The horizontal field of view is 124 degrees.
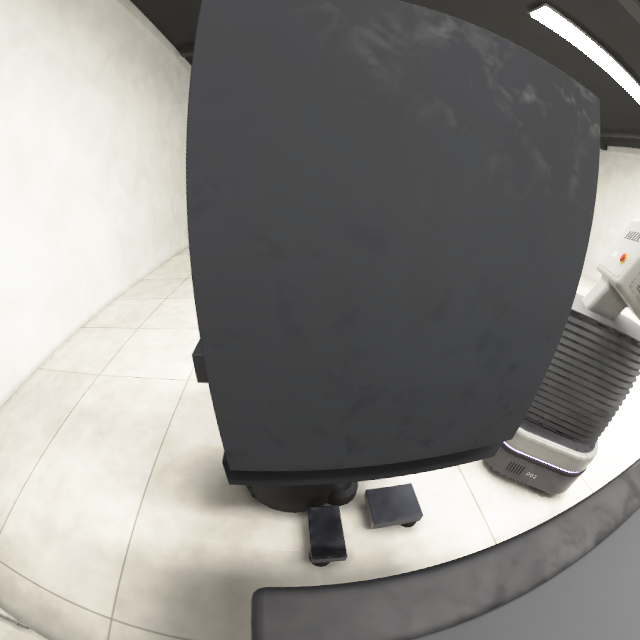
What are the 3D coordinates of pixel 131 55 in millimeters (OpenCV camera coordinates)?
(-1938, -2719, 1693)

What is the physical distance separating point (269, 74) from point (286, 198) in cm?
11.7

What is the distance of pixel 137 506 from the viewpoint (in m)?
0.75

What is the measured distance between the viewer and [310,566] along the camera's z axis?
65.5 cm

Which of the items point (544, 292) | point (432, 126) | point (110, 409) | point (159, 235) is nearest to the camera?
point (432, 126)

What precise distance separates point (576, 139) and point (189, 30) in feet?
14.26

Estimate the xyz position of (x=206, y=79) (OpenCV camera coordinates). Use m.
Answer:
(-0.098, -0.209, 0.182)

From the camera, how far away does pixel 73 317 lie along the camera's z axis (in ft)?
5.75

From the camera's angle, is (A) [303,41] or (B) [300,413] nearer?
(A) [303,41]

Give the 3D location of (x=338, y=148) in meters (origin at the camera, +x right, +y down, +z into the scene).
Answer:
(0.016, -0.148, 0.224)

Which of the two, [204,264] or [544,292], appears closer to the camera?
[204,264]

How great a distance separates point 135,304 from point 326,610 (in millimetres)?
2778

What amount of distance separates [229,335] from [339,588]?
244 millimetres

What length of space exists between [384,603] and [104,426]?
4.735 feet

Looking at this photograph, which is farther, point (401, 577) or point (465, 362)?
point (465, 362)

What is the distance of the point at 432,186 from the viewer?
9.61 inches

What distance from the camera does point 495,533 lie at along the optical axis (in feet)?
2.29

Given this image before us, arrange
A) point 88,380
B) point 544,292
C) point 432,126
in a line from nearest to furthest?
point 432,126 → point 544,292 → point 88,380

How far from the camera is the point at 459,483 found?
0.92 m

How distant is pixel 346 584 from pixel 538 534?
0.12m

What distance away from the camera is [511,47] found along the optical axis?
17.2cm

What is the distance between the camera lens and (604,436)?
3.246ft

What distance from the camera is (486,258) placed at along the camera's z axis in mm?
281
